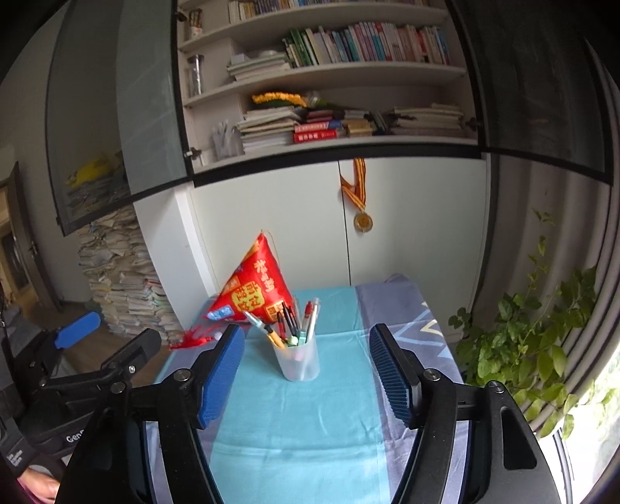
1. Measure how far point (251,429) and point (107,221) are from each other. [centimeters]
118.5 cm
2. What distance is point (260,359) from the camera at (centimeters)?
43.8 cm
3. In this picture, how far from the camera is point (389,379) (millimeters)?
88 mm
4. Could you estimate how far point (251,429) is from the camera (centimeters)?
29.9 cm
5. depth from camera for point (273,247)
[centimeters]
82.3 cm
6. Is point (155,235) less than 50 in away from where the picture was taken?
Yes
